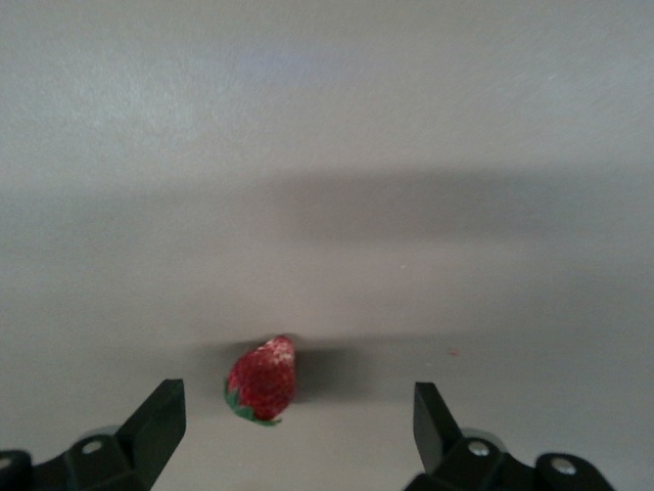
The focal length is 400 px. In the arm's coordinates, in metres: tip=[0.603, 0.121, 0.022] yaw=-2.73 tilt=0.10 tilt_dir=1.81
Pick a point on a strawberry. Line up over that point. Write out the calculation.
Strawberry: pixel (260, 384)
Going straight down, the gripper lands at: (307, 359)
Gap right in the image: about -0.020 m
Gap up in the image: about 0.000 m
Image right, in the arm's axes = (cos(yaw), sin(yaw)) = (cos(-2.73), sin(-2.73)) = (-0.916, -0.400)
Image up, in the arm's axes = (-sin(yaw), cos(yaw)) = (0.400, -0.916)
Move = gap right * image right + gap up * image up = -0.020 * (-0.916, -0.400) + 0.000 * (0.400, -0.916) = (0.018, 0.008) m
Goal = tip + move = (0.603, 0.121) + (0.018, 0.008) = (0.621, 0.129) m
Distance to move = sqrt(0.018^2 + 0.008^2) = 0.01970 m
Lined up before moving (within 0.02 m)? 0.01970 < 0.02, so yes
